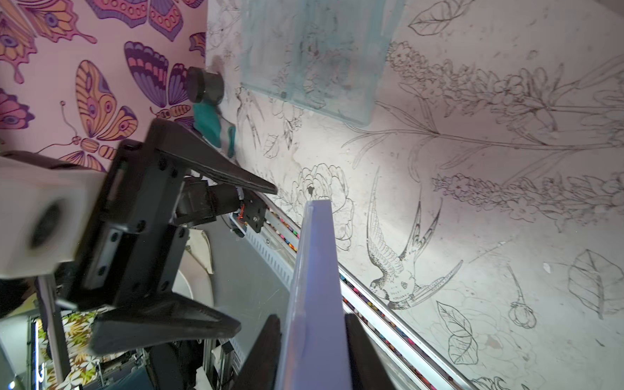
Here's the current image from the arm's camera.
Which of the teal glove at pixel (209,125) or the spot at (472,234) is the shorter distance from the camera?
the spot at (472,234)
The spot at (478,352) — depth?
25.1 cm
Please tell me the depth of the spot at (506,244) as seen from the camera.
22.0 cm
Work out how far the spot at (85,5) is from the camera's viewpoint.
47.7 cm
